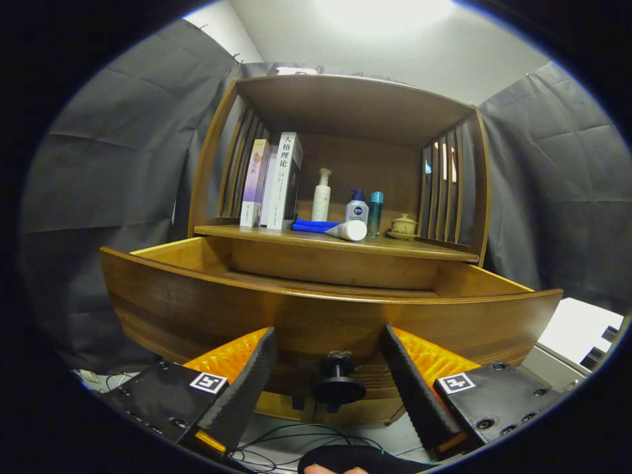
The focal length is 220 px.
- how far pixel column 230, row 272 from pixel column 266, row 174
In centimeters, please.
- Estimated: 26.9 cm.
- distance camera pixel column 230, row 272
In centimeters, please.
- Roughly 45.1 cm.
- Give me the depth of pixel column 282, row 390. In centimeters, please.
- I'd estimate 14.8 cm.
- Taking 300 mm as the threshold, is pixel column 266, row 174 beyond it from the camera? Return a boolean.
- True
